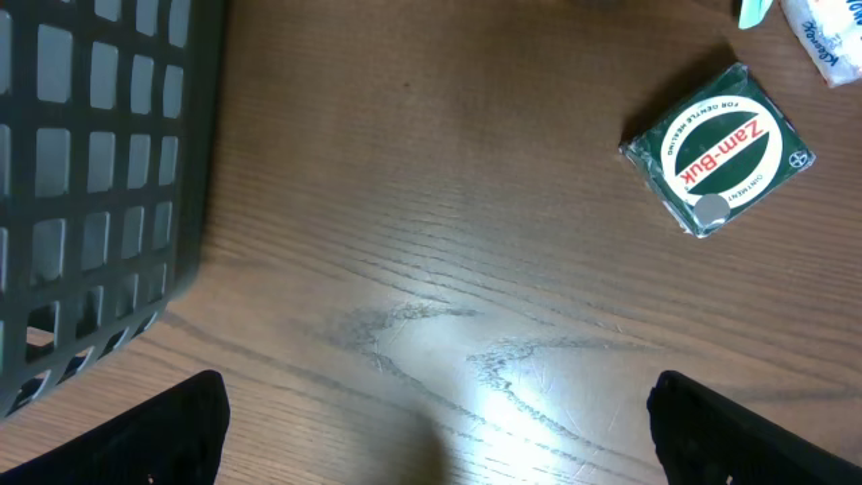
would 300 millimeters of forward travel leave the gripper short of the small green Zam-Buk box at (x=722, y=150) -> no
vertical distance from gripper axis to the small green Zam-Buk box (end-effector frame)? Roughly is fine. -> up 20 millimeters
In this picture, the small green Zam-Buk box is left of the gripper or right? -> right
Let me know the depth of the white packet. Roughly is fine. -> 199 millimeters
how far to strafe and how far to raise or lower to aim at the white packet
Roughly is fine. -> right 182 millimeters, then up 68 millimeters
